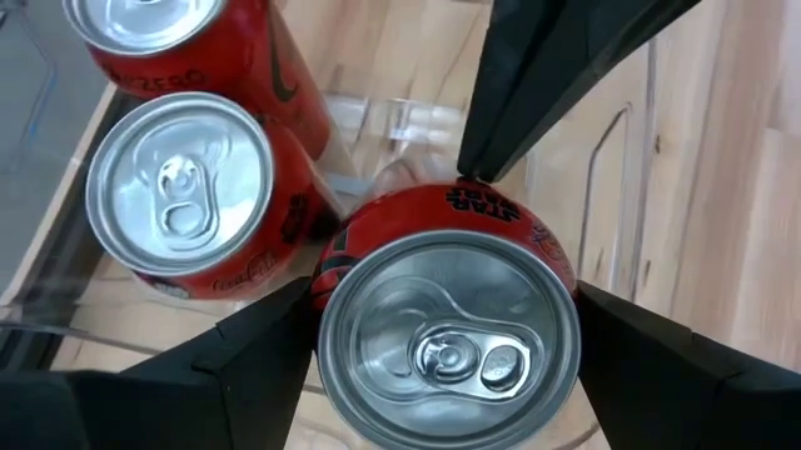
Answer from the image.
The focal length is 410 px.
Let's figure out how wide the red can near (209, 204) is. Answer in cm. 5.9 centimetres
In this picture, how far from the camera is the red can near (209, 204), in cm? 11.1 centimetres
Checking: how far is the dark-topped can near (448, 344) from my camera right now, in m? 0.082 metres
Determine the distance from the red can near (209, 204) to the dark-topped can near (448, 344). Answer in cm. 7.5 centimetres
